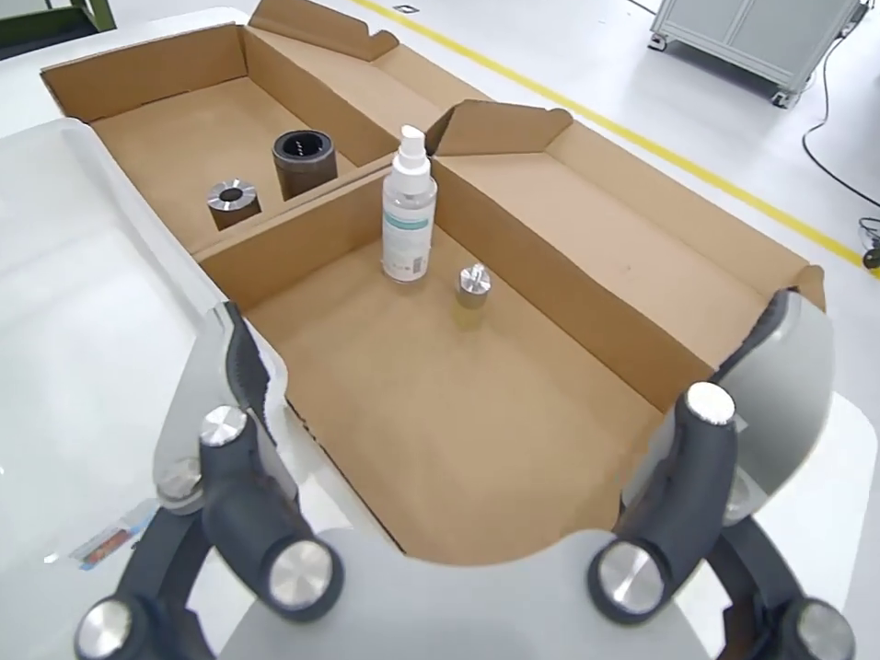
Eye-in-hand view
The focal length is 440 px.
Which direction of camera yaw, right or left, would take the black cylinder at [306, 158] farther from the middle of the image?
right
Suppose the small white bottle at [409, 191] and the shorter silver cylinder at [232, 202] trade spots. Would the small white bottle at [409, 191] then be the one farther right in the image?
no
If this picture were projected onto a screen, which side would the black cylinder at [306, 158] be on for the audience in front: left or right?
left
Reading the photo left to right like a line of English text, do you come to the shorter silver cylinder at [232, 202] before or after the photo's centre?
before
